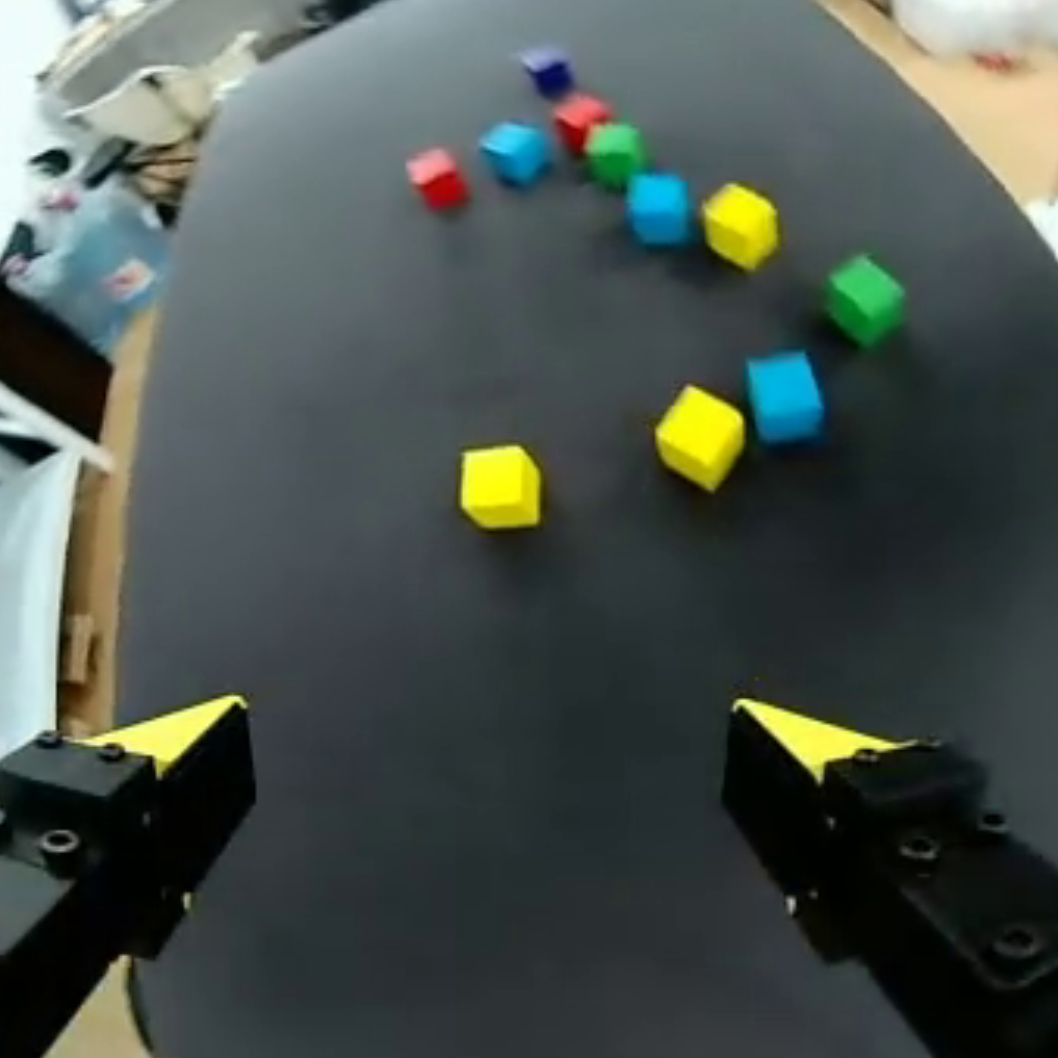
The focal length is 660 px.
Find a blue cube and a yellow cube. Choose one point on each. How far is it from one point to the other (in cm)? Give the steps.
Blue cube: pixel (784, 401), depth ≈ 28.4 cm
Yellow cube: pixel (700, 438), depth ≈ 29.2 cm
Gap across the image ≈ 4.4 cm
Depth gap = 29.2 − 28.4 = 0.8 cm
Distance = √(gap across the image² + depth gap²) = √(4.4² + 0.8²) = 4.5 cm
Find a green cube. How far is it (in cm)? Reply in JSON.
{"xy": [869, 301], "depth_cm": 28.6}
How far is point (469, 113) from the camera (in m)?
0.516
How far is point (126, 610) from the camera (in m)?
0.421
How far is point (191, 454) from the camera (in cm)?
45.8
